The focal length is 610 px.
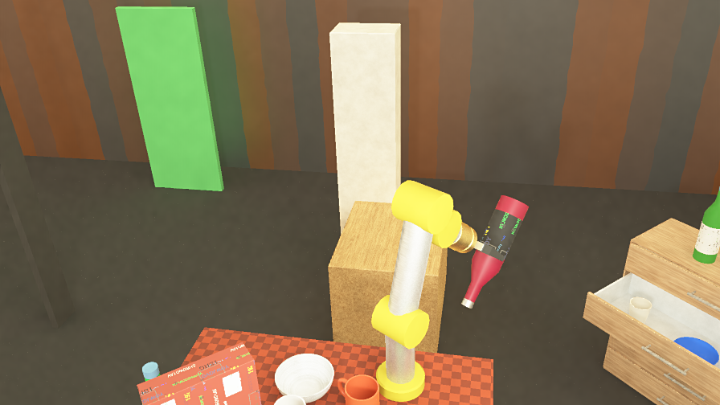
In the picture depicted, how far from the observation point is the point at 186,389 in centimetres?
105.8

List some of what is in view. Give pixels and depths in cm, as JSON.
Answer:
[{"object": "bottle", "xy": [497, 239], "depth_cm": 155.7}, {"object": "mug", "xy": [360, 390], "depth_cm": 140.4}, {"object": "bowl", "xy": [304, 376], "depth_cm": 148.5}]

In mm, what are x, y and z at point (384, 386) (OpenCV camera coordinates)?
(57, 424, 1413)

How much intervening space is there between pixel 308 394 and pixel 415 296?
367 millimetres

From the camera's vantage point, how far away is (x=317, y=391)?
144.4 centimetres

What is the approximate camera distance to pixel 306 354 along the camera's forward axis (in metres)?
1.49

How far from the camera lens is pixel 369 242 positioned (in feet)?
8.86

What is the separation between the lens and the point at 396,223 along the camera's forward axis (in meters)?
2.83

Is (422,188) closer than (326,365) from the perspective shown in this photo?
Yes

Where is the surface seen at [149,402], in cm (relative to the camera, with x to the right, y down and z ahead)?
(-35.6, 33.7, 103.3)

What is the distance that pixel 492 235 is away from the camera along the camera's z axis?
5.127 feet

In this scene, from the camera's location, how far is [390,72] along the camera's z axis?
2.67 meters

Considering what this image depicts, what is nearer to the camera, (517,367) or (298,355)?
(298,355)

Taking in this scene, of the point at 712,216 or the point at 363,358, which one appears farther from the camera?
the point at 712,216

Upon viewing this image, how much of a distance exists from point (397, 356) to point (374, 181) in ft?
5.39

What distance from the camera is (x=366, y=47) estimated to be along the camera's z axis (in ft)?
8.67

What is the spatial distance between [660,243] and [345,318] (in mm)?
1313

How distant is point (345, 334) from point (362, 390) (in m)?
1.33
